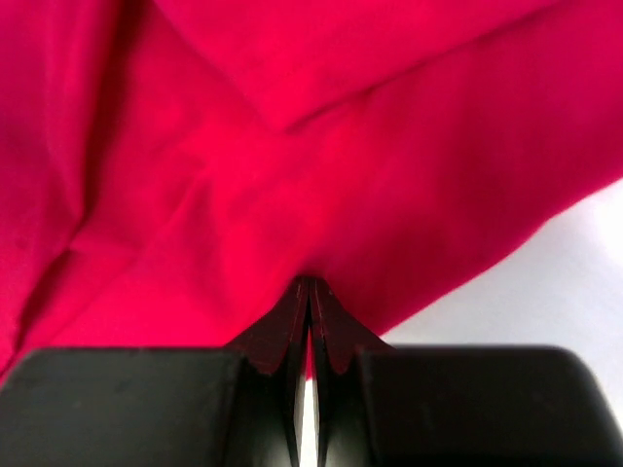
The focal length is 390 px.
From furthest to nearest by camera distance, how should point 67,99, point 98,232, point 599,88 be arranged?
point 98,232 > point 67,99 > point 599,88

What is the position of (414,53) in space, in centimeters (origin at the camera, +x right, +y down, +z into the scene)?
(3.2, -5.4, 11.4)

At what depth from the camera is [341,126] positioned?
0.127 meters

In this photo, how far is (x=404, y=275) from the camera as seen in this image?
0.450 feet

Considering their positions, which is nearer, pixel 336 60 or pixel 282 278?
pixel 336 60

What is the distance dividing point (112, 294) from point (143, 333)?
0.074 feet

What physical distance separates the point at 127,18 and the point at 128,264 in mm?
94

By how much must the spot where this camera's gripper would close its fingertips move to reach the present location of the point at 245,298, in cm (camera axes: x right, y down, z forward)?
(-2.6, 0.7, 1.0)

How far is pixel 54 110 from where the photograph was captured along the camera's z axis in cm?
14.1

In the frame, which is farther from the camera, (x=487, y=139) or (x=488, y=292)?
(x=488, y=292)

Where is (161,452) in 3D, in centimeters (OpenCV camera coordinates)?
(-1.2, 1.8, 3.0)

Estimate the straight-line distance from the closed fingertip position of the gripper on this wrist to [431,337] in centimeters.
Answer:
5.5

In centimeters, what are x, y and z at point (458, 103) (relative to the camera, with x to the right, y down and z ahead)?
(4.6, -4.0, 11.8)

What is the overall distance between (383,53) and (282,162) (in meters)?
0.048

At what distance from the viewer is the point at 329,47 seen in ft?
0.389

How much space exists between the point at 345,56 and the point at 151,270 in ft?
0.375

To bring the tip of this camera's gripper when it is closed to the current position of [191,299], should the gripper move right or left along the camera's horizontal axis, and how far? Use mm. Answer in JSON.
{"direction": "left", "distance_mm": 50}

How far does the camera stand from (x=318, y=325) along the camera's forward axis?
0.097 meters

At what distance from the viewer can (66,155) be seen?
0.474 ft

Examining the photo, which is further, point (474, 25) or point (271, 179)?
point (271, 179)

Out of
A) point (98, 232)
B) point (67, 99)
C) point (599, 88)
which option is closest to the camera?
point (599, 88)

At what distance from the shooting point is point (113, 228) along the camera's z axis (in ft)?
0.516

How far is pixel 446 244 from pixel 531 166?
36 mm

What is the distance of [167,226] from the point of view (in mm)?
154

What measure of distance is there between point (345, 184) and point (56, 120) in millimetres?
110

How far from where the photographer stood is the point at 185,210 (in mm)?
149

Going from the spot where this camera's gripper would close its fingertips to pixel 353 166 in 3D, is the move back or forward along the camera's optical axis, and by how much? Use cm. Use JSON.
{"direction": "back", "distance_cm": 2.0}
